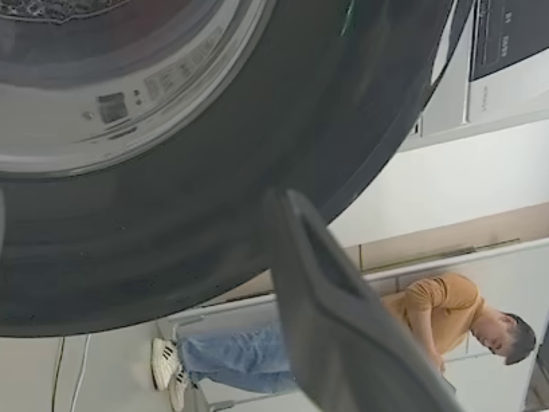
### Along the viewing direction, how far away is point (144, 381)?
255.5 cm.

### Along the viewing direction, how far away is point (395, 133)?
36.6 cm.

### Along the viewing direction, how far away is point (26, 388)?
135.8 cm.

